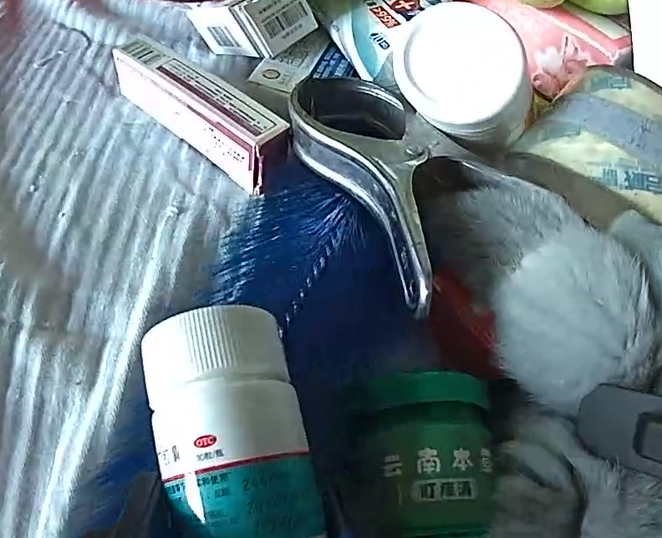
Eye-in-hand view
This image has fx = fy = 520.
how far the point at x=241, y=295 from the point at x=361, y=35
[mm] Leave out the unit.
139
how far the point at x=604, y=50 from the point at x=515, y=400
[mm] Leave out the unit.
154
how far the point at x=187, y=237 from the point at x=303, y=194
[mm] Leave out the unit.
46
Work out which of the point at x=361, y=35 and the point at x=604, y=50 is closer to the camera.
point at x=604, y=50
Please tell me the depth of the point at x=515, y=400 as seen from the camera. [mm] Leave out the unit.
139
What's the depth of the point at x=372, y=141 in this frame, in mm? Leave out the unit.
168
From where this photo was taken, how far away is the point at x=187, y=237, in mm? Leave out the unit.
185
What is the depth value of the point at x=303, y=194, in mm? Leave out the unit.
179
